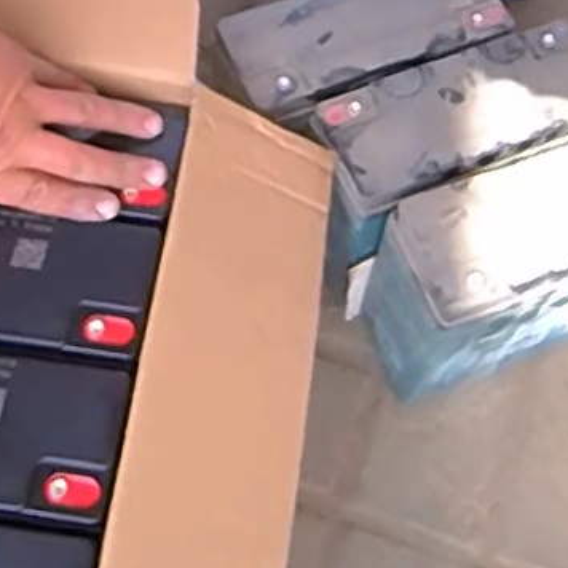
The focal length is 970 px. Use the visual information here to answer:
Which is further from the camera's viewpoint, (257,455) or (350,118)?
(350,118)

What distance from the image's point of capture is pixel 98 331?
483mm

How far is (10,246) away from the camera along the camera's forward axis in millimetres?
497

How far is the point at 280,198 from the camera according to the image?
0.530 m

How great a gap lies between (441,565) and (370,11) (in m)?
0.350

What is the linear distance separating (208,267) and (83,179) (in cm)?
7.8

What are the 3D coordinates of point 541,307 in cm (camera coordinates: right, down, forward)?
(14.6, 1.3, 55.3)

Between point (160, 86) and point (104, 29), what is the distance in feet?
0.141

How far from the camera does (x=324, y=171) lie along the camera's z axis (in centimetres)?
55.6

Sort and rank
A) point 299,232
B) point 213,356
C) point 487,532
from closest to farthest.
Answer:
1. point 213,356
2. point 299,232
3. point 487,532

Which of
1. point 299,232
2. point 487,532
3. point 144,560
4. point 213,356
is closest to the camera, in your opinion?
point 144,560

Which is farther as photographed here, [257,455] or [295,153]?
[295,153]

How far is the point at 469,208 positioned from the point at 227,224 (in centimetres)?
13.7

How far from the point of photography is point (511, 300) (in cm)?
52.5

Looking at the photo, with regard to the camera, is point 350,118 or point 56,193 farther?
point 350,118

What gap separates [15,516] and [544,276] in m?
0.293

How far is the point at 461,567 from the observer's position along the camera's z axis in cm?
62.8

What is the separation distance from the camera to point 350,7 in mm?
586

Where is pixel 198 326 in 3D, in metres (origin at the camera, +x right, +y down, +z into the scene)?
(-0.042, 0.021, 0.481)

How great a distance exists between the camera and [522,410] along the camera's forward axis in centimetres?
66.9

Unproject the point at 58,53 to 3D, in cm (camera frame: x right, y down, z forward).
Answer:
(-12.2, -12.5, 51.3)

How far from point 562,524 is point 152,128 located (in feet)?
1.198

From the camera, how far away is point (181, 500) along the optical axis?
45.4cm
